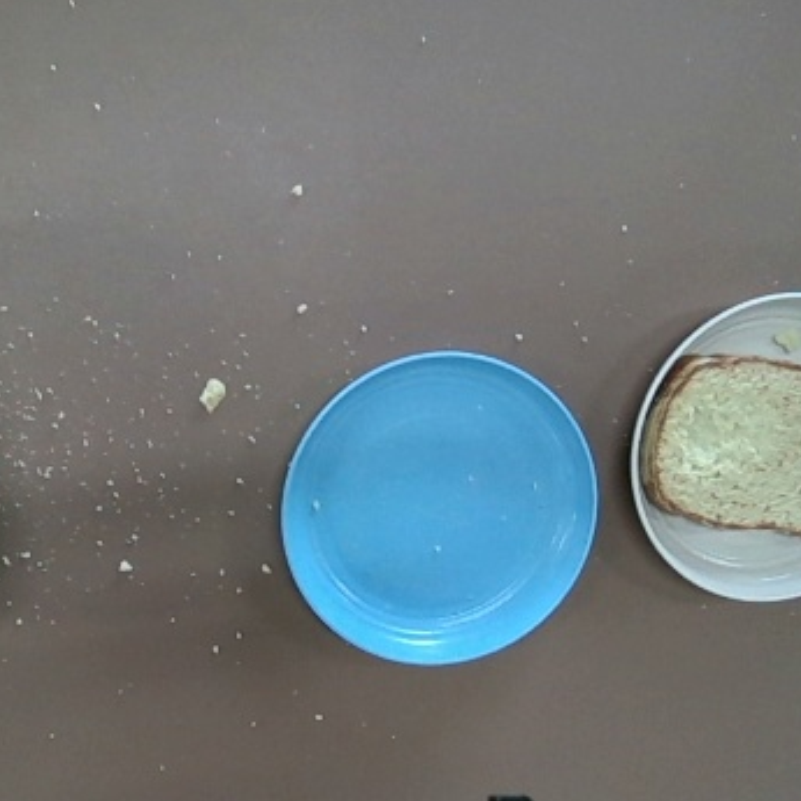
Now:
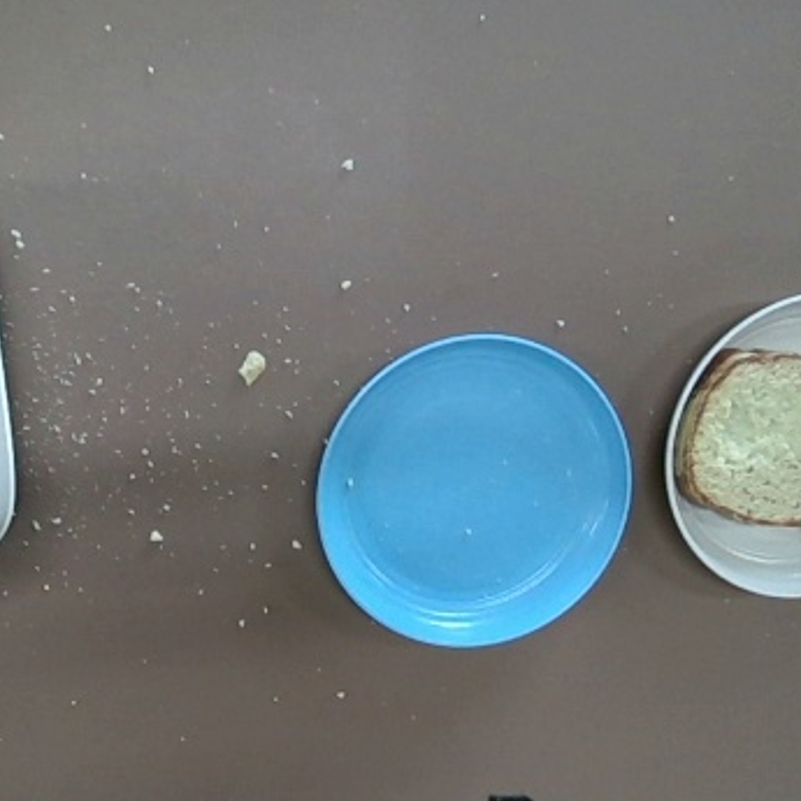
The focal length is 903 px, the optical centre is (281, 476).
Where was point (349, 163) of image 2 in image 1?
[298, 189]
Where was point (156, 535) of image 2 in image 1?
[126, 565]
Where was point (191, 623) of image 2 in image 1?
[165, 651]
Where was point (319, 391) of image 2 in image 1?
[280, 415]
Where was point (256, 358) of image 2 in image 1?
[216, 385]
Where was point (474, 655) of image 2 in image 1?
[451, 672]
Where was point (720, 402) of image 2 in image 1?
[683, 409]
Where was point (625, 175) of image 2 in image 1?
[575, 187]
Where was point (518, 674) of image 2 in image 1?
[497, 689]
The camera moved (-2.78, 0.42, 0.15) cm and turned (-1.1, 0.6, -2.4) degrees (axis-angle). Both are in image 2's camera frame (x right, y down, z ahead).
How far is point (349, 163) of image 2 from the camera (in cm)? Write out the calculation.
In image 1: (298, 189)
Lens distortion: small
Corrected for the turn = (298, 189) rotated by (1.1, -0.6, 2.4) degrees = (301, 171)
Parallax in x = 301 − 349 = -48 px
Pixels from centre = 301 − 281 = 20 px
Depth = (focal length × move right − pixels from centre × move ahead) / parallax = (903 × (-2.78) − 20 × 0.15) / (-48) = (-2510.34 − 3) / (-48) = -2513.34 / (-48) = 52.4 cm
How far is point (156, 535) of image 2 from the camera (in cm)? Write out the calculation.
In image 1: (126, 565)
Lens distortion: small
Corrected for the turn = (126, 565) rotated by (1.1, -0.6, 2.4) degrees = (113, 541)
Parallax in x = 113 − 156 = -43 px
Pixels from centre = 113 − 281 = -168 px
Depth = (focal length × move right − pixels from centre × move ahead) / parallax = (903 × (-2.78) − (-168) × 0.15) / (-43) = (-2510.34 − (-25.2)) / (-43) = -2485.14 / (-43) = 57.8 cm
